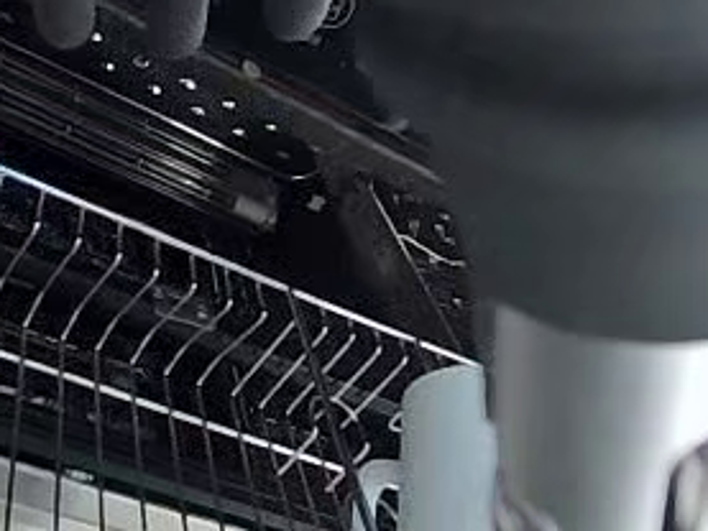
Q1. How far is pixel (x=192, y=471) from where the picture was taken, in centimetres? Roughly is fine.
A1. About 43cm

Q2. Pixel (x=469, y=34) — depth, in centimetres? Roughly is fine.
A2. About 6cm

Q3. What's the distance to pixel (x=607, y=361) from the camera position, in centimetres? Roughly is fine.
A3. About 7cm

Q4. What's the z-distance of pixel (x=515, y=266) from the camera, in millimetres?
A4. About 69mm

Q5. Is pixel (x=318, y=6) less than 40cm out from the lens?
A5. Yes

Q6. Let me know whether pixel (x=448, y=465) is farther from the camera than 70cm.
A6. No

